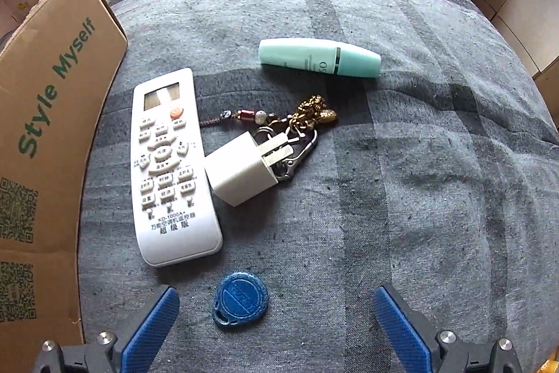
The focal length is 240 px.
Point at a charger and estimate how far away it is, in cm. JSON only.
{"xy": [238, 170], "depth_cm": 11.2}
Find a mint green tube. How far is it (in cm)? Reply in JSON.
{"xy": [311, 54], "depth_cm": 13.4}
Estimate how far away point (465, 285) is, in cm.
11.4
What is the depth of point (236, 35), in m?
0.155
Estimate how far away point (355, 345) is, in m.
0.112
